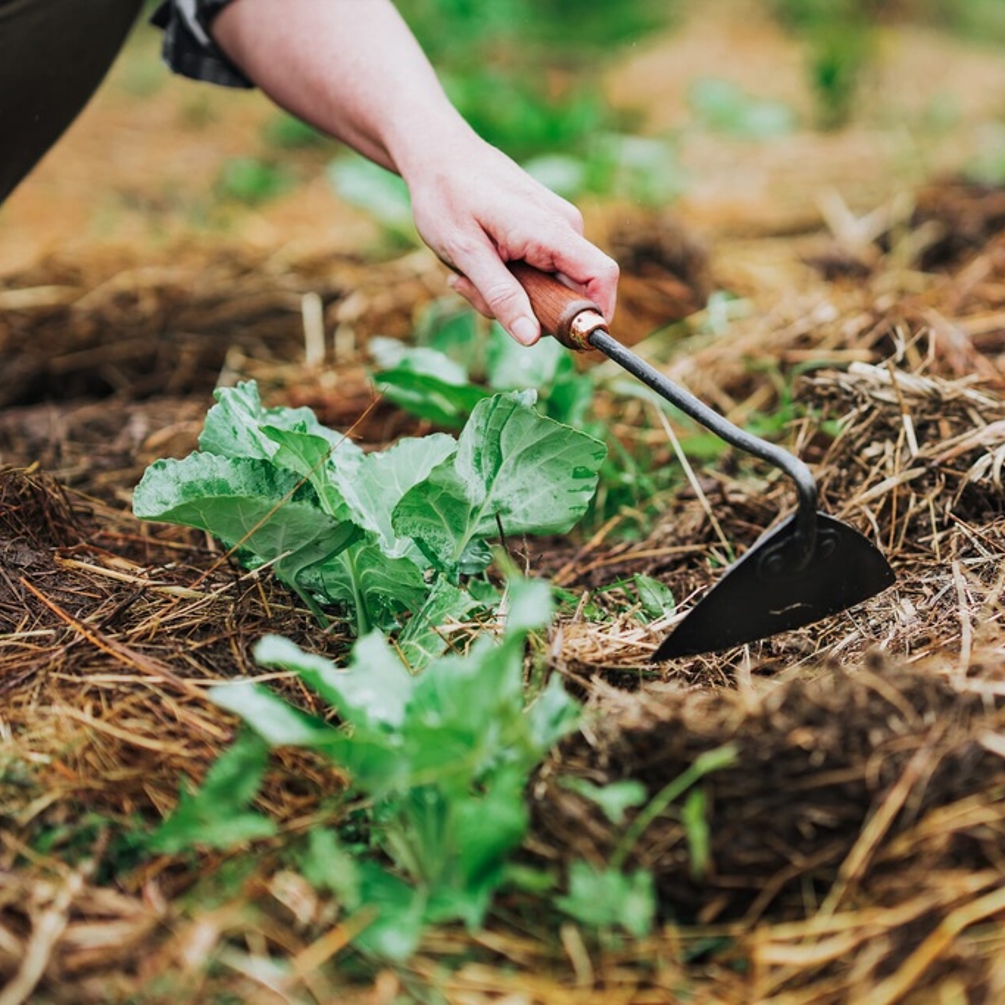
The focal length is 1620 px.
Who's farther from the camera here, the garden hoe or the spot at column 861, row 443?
The spot at column 861, row 443.
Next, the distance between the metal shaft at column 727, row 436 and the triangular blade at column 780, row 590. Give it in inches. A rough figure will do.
Approximately 4 inches.
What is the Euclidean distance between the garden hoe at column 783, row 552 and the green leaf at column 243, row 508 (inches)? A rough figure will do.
Approximately 13 inches.
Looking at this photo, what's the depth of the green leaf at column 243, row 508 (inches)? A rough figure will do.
Approximately 37 inches.
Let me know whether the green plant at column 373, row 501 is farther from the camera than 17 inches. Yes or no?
Yes.
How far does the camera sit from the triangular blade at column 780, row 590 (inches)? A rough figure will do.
Approximately 37 inches.
